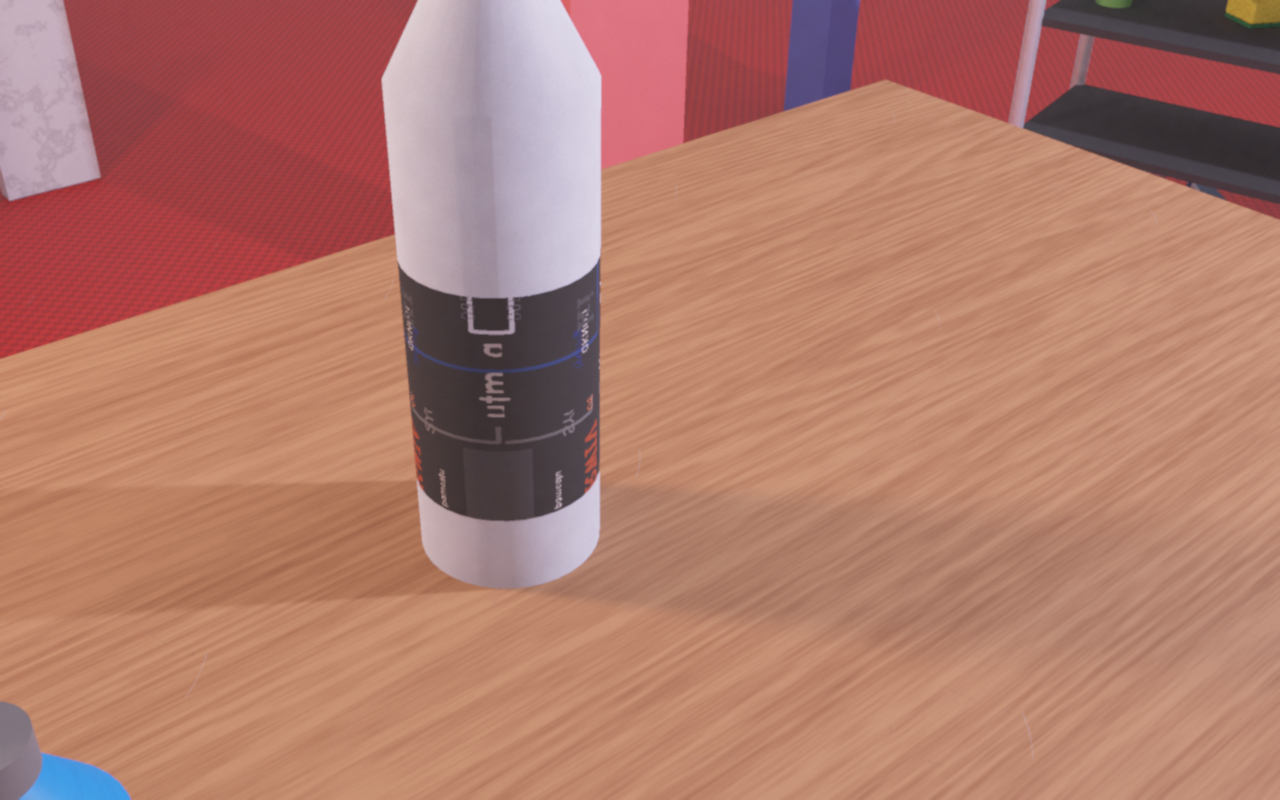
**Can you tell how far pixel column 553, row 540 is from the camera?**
0.627 m

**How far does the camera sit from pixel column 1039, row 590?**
0.640 m

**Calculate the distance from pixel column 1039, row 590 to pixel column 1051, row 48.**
3.002 m

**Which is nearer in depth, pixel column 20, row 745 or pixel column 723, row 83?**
Pixel column 20, row 745

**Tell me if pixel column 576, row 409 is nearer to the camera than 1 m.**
Yes

